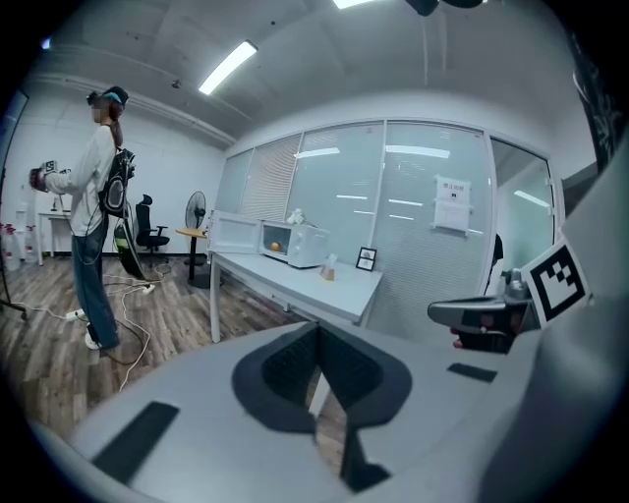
the spot at <339, 278> distance from lens: 0.82 meters
depth reading for the spot at <216, 144>: 2.57 meters
closest to lens, the spot at <233, 333> or the spot at <325, 351>: The spot at <325, 351>
farther from lens, the spot at <282, 126> or the spot at <361, 168>: The spot at <282, 126>
the spot at <355, 125> camera range: 1.41 meters
